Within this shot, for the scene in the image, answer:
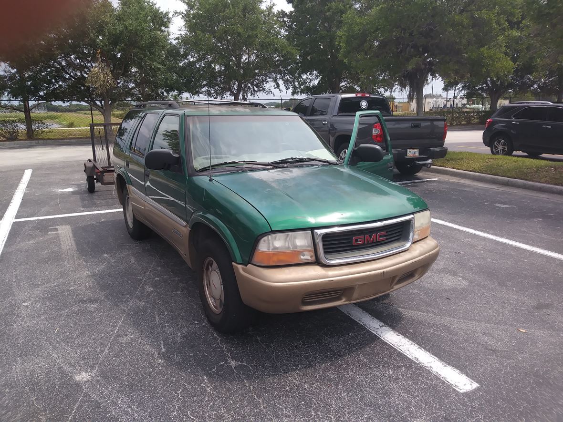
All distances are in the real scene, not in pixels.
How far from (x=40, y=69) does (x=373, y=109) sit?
18.2 meters

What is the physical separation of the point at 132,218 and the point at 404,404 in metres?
4.27

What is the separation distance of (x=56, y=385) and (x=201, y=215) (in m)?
1.50

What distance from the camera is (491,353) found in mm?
3156

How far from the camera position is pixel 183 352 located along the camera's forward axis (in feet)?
10.4

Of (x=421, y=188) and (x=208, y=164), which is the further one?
(x=421, y=188)

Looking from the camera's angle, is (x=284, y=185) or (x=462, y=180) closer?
(x=284, y=185)

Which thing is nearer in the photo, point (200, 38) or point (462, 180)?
point (462, 180)

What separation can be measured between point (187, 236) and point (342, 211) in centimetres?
144

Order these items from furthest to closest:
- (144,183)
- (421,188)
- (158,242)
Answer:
(421,188) → (158,242) → (144,183)

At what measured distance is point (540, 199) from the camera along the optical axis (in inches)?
316

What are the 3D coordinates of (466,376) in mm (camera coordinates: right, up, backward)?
(1235, -1106, -2877)

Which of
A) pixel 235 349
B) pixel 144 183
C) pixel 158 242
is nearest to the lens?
pixel 235 349

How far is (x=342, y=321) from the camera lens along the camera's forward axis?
3.64m

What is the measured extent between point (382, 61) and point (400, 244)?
14.7 meters

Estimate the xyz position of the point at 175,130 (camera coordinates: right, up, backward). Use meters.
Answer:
(-1.02, 0.77, -4.18)

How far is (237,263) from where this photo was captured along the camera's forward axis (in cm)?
300

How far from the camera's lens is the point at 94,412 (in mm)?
2555

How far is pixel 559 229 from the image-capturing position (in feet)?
20.2

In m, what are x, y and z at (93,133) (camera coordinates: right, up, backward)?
(-3.83, 1.57, -8.79)

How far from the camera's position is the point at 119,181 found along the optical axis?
20.0ft

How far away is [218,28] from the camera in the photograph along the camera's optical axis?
26594 mm

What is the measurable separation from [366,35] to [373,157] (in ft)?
50.1
